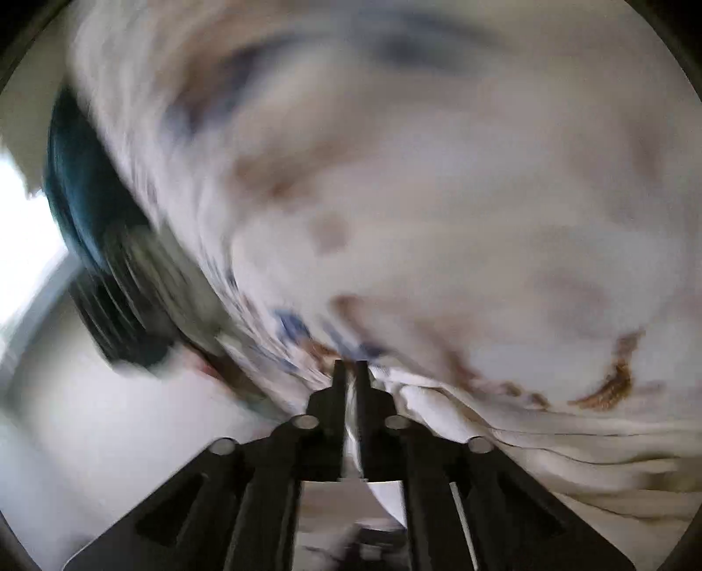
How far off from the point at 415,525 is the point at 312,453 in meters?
0.041

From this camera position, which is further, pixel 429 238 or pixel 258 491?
pixel 429 238

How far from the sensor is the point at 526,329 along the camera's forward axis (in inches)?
2.87

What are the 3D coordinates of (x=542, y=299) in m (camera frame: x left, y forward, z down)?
(-0.056, 0.063, 0.000)

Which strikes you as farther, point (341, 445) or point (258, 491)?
point (341, 445)

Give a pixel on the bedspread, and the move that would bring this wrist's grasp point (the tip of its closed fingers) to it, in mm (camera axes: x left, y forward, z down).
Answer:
[439,176], offset (-23, -67, -68)

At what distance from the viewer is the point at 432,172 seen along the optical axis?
0.063 metres

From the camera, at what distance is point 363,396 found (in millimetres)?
102

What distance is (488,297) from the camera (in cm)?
7.8

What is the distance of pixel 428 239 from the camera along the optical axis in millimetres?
80

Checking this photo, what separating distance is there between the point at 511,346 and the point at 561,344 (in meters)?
0.020

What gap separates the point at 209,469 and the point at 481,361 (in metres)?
0.102

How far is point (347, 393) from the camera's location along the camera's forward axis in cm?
10.7

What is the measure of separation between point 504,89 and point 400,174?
0.125 feet

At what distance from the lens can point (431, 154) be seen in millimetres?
60

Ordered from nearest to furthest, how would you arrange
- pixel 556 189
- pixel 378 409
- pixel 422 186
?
1. pixel 556 189
2. pixel 422 186
3. pixel 378 409

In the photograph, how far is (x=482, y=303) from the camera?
8.1cm

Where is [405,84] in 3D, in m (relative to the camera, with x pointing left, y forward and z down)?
(-0.015, 0.051, -0.053)
